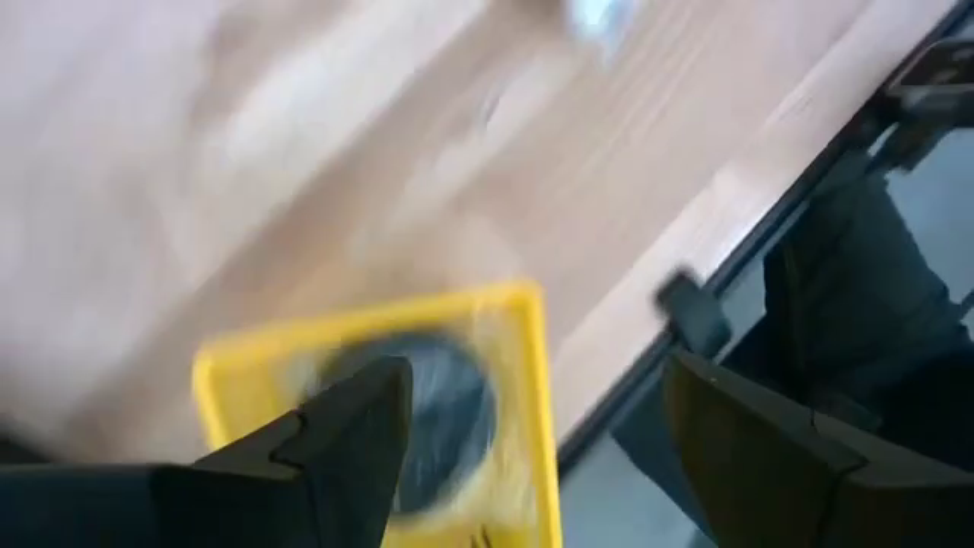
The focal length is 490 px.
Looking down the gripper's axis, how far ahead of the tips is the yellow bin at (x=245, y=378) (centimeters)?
4.5 cm.

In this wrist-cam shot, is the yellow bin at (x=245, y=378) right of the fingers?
No.

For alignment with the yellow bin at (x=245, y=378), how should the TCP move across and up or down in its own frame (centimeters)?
Left: 9.2 cm / down: 3.1 cm.

